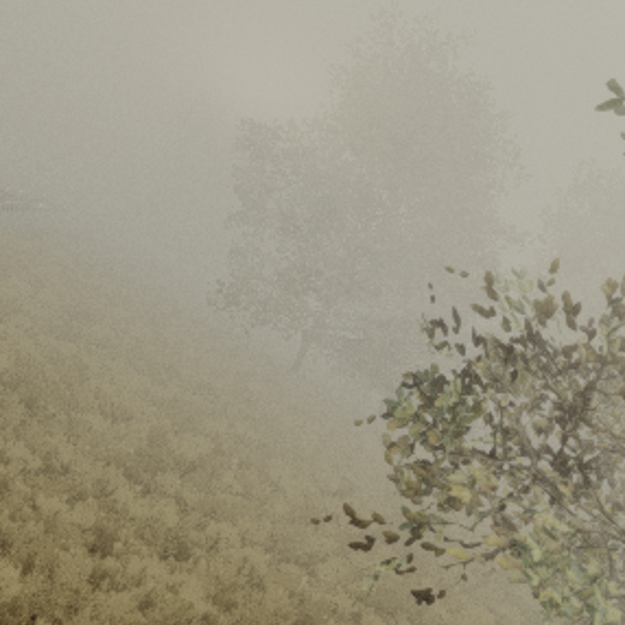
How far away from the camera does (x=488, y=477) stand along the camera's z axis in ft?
22.3

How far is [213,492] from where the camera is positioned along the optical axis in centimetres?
1241

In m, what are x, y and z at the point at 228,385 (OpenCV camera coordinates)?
(-2.55, 2.46, 23.02)

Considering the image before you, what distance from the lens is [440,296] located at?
33.3 meters

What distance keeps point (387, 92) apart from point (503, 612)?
26.0 meters

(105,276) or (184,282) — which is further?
(184,282)

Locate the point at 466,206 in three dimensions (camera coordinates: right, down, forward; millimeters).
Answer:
(7514, -4914, 33702)

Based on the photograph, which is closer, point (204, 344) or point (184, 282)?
point (204, 344)

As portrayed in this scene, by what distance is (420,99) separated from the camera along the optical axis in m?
33.4

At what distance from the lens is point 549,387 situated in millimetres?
7148

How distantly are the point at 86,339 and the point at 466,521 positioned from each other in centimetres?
1265

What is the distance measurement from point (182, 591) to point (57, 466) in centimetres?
312

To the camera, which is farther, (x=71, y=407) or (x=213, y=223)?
(x=213, y=223)

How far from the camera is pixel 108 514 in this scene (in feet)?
29.1

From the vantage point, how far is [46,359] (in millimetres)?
14292

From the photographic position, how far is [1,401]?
10.6m

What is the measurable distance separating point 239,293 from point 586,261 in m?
18.4

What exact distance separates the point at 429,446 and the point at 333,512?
7.71 metres

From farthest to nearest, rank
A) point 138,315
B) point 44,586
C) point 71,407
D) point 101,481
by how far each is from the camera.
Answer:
point 138,315 > point 71,407 > point 101,481 > point 44,586

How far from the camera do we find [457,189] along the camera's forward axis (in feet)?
112

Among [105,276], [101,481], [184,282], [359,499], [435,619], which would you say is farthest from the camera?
[184,282]
